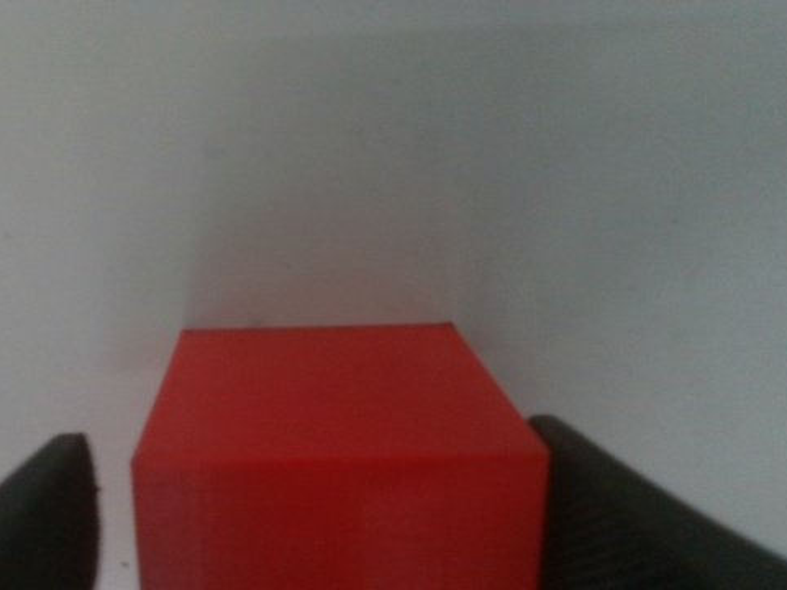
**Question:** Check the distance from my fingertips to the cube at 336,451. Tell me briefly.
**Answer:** 2.8cm away.

